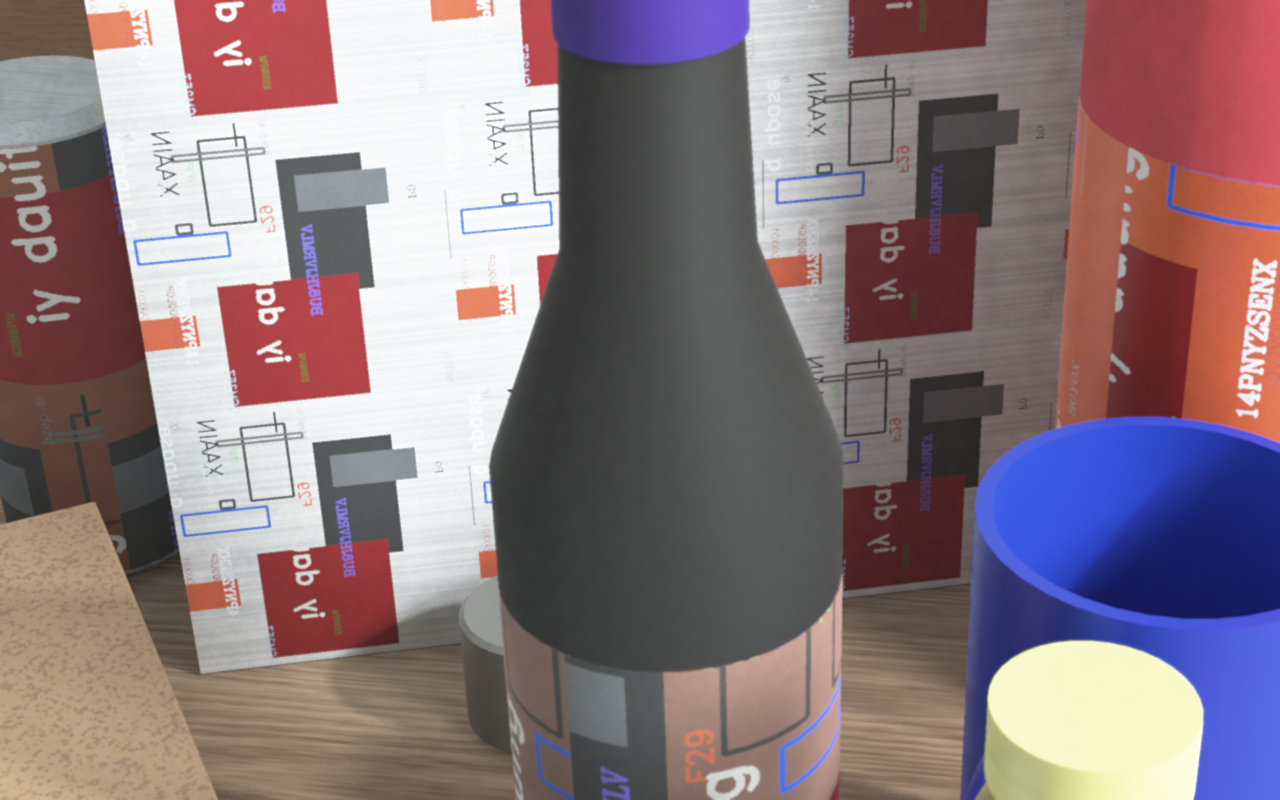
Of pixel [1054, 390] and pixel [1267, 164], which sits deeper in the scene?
Pixel [1054, 390]
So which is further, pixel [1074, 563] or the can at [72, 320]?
The can at [72, 320]
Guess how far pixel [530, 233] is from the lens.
~49.4 cm
